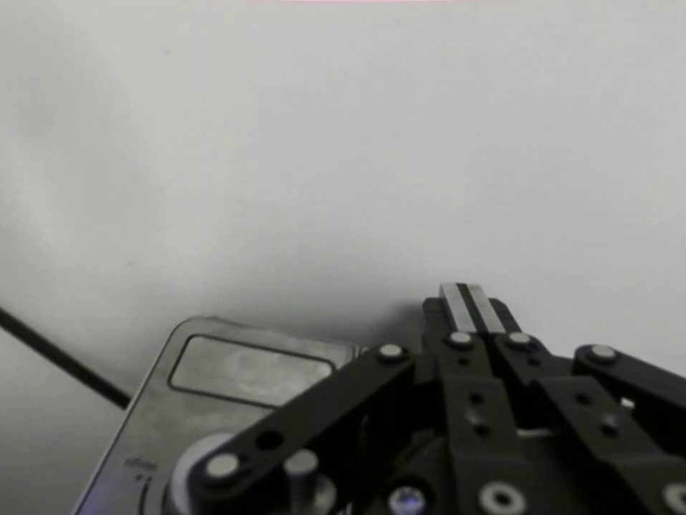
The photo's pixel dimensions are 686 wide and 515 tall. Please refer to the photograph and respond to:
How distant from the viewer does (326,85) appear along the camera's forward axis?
6.54 inches

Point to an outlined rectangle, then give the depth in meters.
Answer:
(250, 372), 0.193 meters

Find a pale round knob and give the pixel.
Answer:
[179,486]

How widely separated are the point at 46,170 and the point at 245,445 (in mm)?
160

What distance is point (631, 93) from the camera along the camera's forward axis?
0.518 feet

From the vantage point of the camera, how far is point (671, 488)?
69mm

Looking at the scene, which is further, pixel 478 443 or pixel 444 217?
pixel 444 217

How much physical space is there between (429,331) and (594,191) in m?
0.10

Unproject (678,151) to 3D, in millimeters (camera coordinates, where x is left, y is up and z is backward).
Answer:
(-119, 37, -168)

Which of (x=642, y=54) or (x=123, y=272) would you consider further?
(x=123, y=272)

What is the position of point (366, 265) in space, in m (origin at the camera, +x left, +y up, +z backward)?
(-0.010, -0.004, -0.210)

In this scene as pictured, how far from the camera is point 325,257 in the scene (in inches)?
8.24

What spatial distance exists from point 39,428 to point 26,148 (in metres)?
0.19

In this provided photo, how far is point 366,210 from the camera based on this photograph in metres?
0.19

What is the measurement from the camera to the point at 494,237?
0.642 feet

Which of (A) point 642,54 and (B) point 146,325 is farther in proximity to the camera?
(B) point 146,325

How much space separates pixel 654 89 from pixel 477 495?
0.491ft

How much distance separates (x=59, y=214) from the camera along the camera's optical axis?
0.684ft

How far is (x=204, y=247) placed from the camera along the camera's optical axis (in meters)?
0.21

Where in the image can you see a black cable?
[23, 333]
